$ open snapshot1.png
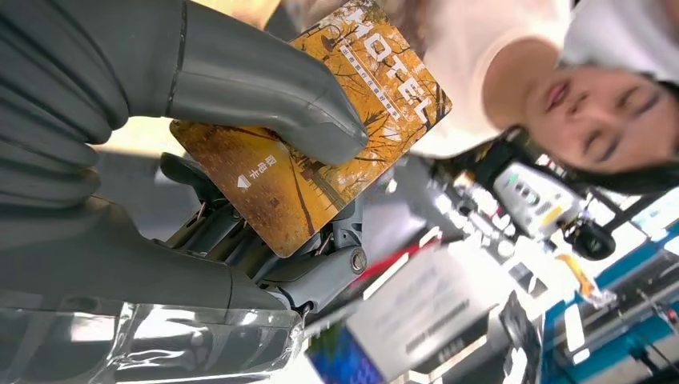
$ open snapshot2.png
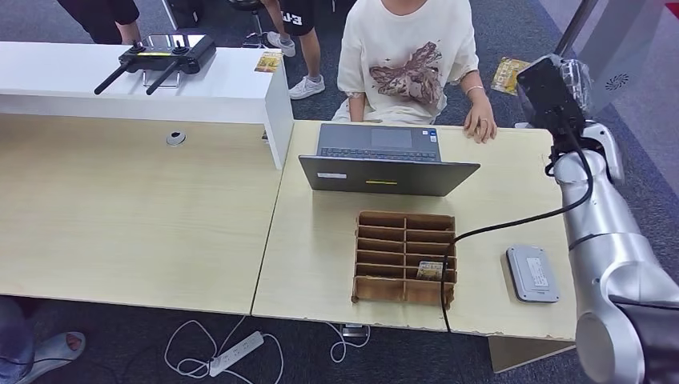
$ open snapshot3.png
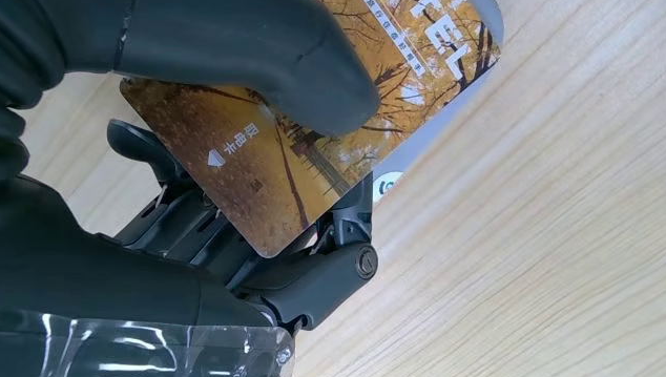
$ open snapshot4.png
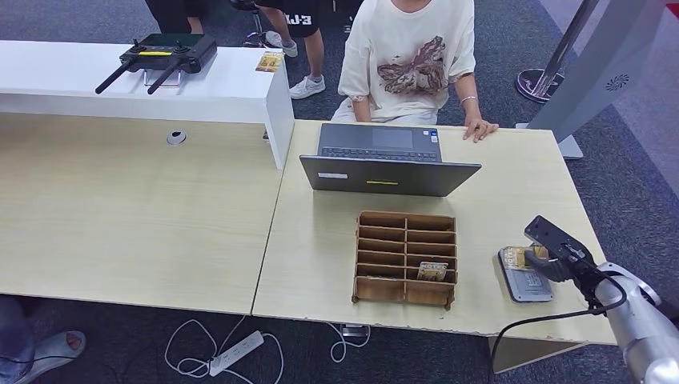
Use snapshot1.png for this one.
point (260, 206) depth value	0.119 meters
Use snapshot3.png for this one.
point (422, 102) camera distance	0.126 meters
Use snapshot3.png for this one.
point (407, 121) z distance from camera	0.126 meters
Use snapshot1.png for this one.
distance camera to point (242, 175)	0.119 meters
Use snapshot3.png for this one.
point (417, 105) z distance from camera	0.126 meters
